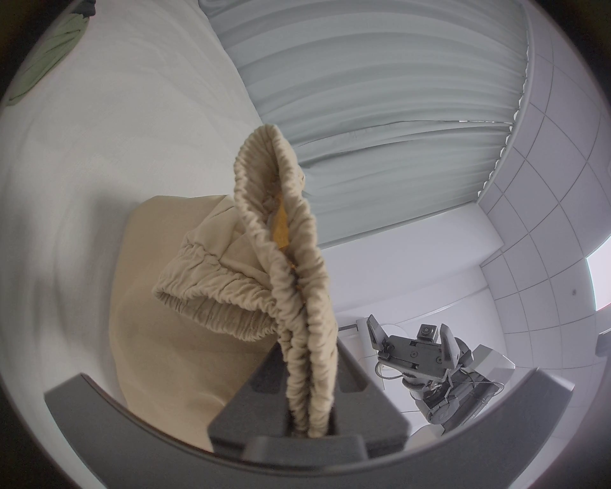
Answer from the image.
The point at (375, 261) and the point at (370, 138): which one is nearer to the camera?
the point at (370, 138)
Check the photo: how much farther is the point at (439, 207) than the point at (433, 181)?
0.36m
I want to know how far the point at (452, 260) is from the camera.
1.81m
How much distance separates the camera from the point at (362, 122)?
0.96m
How far away does the point at (220, 191) sit from the point where this was shot?
0.32m
